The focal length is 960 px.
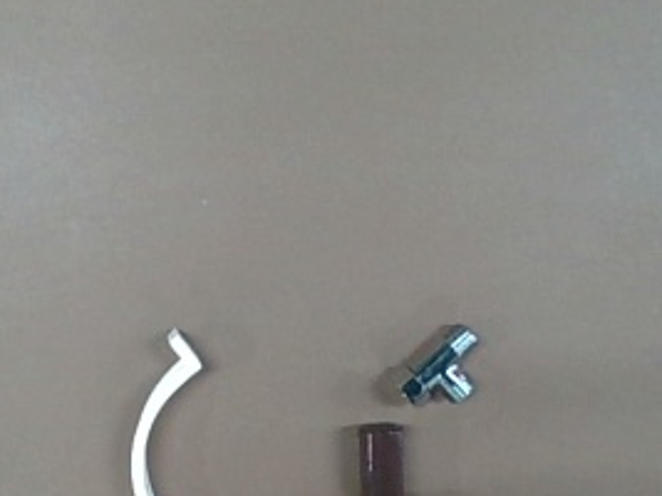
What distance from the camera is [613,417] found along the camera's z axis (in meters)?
0.639

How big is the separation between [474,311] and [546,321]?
48 millimetres

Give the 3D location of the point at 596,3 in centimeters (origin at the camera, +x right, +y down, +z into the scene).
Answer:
(16.5, -15.0, 63.4)

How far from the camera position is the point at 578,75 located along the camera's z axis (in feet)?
2.078

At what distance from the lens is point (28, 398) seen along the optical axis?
0.597 meters

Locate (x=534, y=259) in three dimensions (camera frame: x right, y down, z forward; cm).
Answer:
(13.0, 0.9, 63.2)

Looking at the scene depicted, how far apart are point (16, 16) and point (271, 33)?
0.510 ft

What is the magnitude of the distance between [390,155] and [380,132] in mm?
15

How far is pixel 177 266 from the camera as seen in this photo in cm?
60.7

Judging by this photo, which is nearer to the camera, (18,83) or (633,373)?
(18,83)

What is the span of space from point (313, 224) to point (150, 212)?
10.3 cm

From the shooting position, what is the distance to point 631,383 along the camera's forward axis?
0.640m

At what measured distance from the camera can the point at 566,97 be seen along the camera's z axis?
0.633m

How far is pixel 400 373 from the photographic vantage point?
62.2 cm

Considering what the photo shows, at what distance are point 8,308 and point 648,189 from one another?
416 millimetres

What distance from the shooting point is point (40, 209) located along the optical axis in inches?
23.51

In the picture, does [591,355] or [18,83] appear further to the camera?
[591,355]

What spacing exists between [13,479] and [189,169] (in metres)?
0.228

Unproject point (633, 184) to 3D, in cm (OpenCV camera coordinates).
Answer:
(19.3, -3.9, 63.8)

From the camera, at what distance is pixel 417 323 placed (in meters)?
0.624
